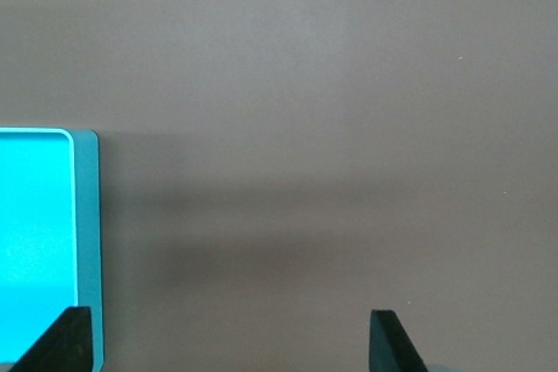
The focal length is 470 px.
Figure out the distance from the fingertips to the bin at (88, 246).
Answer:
About 40.6 cm.
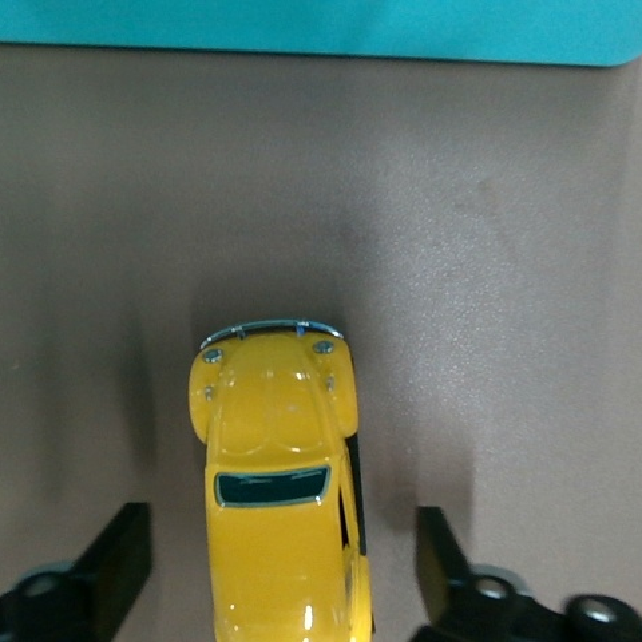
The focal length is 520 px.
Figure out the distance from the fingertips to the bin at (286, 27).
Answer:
About 14.4 cm.
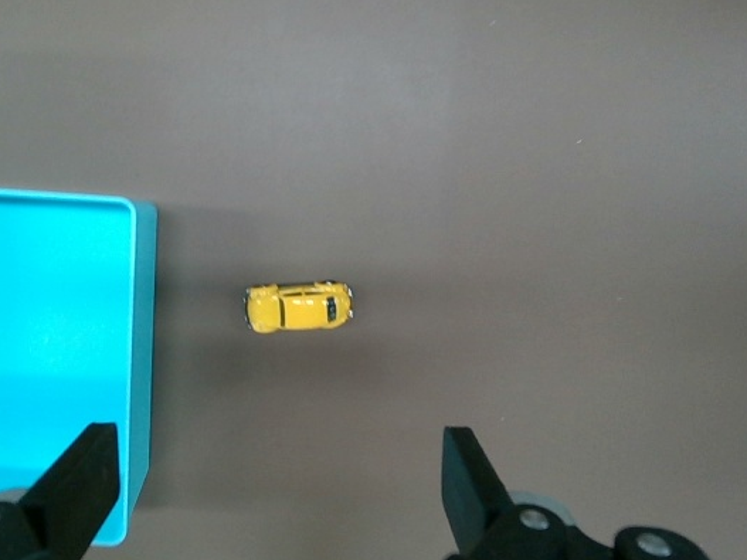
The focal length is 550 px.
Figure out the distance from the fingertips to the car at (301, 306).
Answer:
About 37.2 cm.
